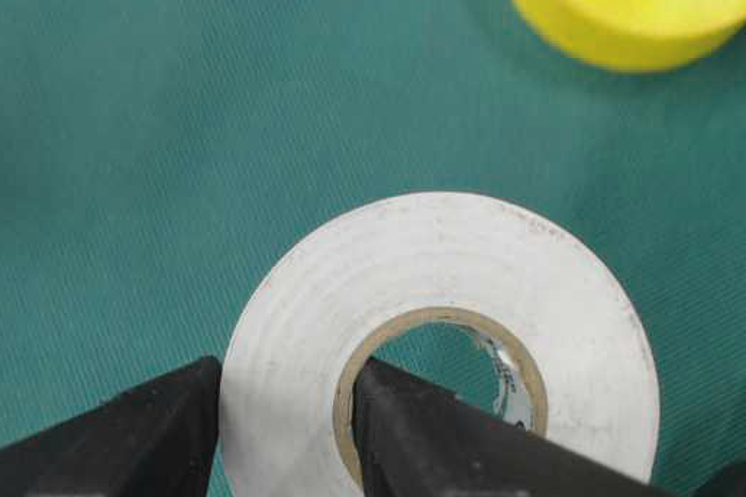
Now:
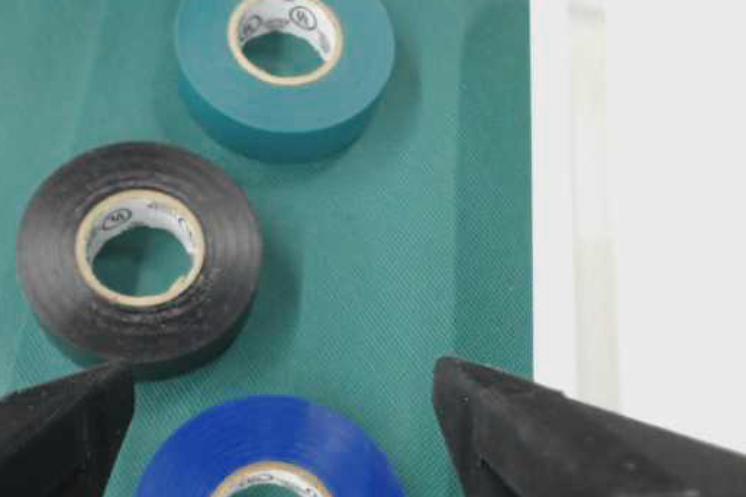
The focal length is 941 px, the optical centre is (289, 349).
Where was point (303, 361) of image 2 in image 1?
out of view
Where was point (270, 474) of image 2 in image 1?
out of view
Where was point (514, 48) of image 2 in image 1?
out of view
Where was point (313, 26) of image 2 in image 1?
out of view
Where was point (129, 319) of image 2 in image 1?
out of view
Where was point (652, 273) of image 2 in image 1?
out of view
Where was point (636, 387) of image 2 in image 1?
out of view
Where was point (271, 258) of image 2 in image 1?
out of view
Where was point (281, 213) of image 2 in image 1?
out of view
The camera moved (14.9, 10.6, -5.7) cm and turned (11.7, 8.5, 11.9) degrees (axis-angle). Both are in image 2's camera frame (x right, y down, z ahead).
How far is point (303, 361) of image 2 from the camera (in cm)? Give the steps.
Match in image 1: out of view, so can't triangulate
Depth by eye ≈ 28.2 cm
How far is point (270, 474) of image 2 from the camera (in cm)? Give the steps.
Match in image 1: out of view, so can't triangulate
Depth by eye ≈ 25.4 cm
